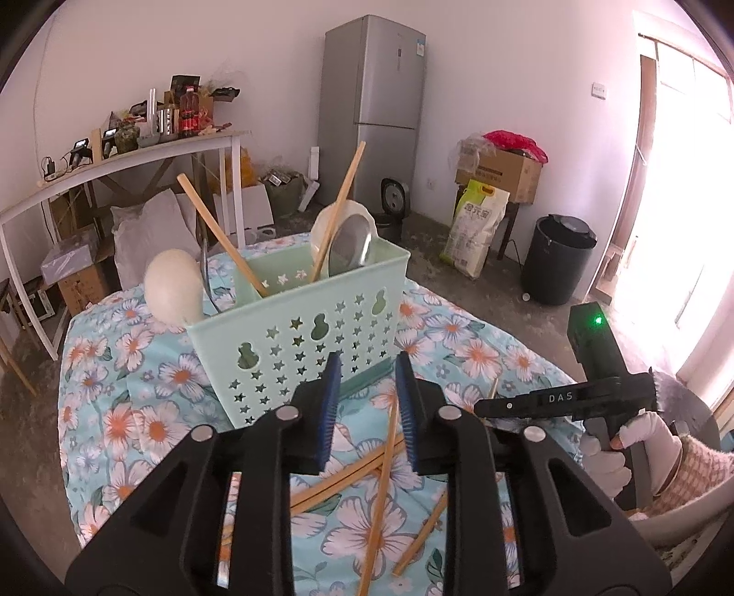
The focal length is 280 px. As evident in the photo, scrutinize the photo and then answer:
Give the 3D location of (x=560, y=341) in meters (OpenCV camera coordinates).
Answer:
(0.950, 0.248, 1.151)

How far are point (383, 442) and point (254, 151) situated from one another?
230.5 cm

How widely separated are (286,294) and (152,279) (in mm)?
115

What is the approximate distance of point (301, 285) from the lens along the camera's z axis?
25.2 cm

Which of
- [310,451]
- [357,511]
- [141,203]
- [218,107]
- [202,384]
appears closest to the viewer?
[310,451]

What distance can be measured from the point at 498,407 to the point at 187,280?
0.974 feet

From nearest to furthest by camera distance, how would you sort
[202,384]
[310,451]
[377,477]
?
[310,451] → [377,477] → [202,384]

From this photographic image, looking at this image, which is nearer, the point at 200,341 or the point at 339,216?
the point at 200,341

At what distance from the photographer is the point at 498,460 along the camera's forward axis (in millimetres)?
64

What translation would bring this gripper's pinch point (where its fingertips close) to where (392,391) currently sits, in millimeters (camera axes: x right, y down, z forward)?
(24, 70, 151)

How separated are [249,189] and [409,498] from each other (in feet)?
6.400

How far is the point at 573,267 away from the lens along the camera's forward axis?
1217mm

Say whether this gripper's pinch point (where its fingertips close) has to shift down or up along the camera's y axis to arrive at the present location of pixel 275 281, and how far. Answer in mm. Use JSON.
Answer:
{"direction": "up", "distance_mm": 43}

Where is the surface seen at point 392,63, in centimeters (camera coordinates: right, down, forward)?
(17.5, -170.1, 159.0)

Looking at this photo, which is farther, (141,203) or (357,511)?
(141,203)

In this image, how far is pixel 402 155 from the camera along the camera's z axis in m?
2.116

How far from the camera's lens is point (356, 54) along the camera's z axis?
150.6 cm

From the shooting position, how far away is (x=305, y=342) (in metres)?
0.208

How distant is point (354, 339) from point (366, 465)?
0.114 meters

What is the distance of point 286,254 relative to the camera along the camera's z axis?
0.778ft

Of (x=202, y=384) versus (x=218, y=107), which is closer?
(x=202, y=384)

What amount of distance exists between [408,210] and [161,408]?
5.645 ft

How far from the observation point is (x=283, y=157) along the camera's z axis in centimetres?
210.0

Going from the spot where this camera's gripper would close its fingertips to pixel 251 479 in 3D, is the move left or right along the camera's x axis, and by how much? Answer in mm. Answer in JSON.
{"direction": "left", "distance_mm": 27}

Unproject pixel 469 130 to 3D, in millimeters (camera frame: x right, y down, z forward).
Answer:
(751, -1205, 1775)

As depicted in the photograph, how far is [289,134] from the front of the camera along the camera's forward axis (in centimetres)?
203.5

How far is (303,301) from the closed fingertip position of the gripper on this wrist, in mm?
78
